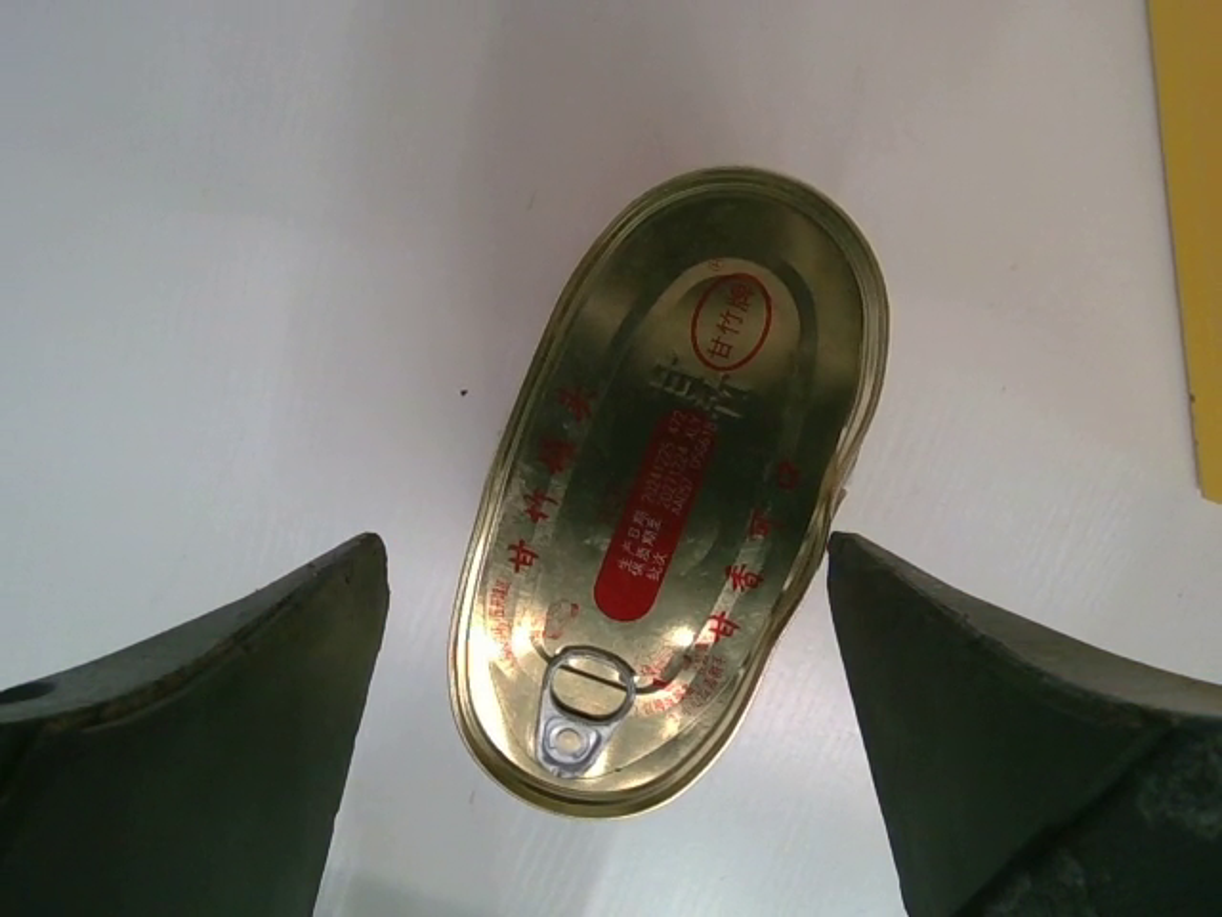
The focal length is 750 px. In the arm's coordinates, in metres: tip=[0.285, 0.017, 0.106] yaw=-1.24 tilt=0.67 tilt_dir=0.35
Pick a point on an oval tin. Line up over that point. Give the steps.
Oval tin: pixel (694, 411)
Spot straight below the gripper: (607, 533)
Offset right in the picture ~ 0.019 m
Offset up in the picture ~ 0.027 m
Picture right, in the arm's axes = (cos(yaw), sin(yaw)) = (cos(-1.24), sin(-1.24)) = (0.325, -0.946)
Picture up, in the arm's axes = (-sin(yaw), cos(yaw)) = (0.946, 0.325)
Move = offset right * picture right + offset up * picture up = 0.019 * (0.325, -0.946) + 0.027 * (0.946, 0.325) = (0.032, -0.009) m
Target = tip + move = (0.285, 0.017) + (0.032, -0.009) = (0.317, 0.008) m
Length of the move = sqrt(0.032**2 + (-0.009)**2) = 0.033 m
Lined up to begin with (within 0.02 m)? 0.033 >= 0.02, so no
